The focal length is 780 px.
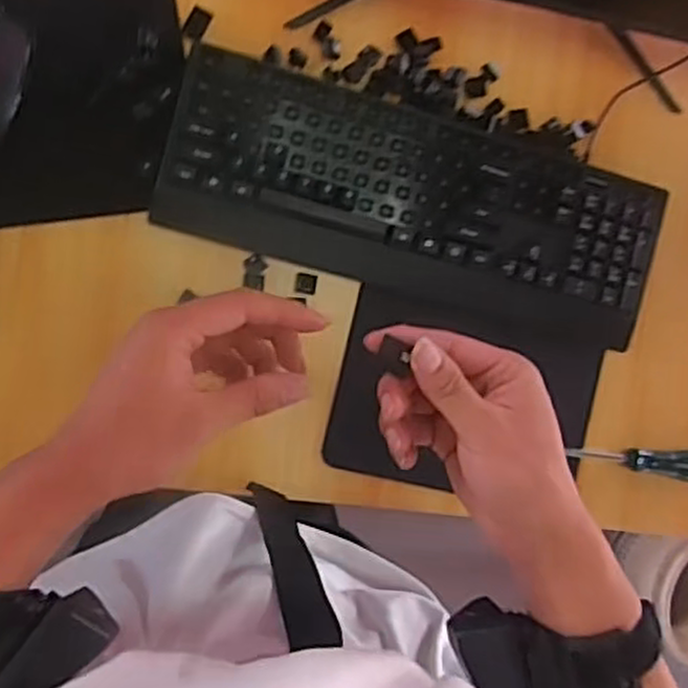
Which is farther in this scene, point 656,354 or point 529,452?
point 656,354

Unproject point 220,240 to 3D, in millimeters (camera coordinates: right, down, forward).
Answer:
(-103, -86, 650)

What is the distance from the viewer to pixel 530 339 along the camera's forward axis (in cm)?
69.6

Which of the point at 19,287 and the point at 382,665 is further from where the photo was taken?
the point at 19,287

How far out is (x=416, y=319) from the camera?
2.251ft

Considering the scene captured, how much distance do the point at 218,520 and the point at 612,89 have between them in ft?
1.697

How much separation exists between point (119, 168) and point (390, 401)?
371 mm

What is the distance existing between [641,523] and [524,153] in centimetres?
36.2

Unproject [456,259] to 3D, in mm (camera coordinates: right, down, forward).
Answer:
(96, -73, 674)

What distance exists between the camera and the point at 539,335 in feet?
2.287

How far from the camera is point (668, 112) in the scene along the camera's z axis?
738 mm

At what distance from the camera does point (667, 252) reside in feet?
2.442

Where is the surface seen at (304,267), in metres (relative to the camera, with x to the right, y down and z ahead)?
(-0.034, -0.065, 0.670)

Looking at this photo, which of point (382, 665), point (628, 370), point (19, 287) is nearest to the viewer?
point (382, 665)

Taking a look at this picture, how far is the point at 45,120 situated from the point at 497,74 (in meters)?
0.384

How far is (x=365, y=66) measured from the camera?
0.676 metres

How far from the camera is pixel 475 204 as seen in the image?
26.81 inches

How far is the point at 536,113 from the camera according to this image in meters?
0.709

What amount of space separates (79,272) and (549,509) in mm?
434

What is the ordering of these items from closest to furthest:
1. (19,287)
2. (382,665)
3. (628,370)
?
(382,665) → (19,287) → (628,370)

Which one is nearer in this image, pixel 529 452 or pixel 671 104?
pixel 529 452

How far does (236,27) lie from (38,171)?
0.202 m

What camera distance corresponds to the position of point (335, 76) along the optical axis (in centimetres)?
67.2
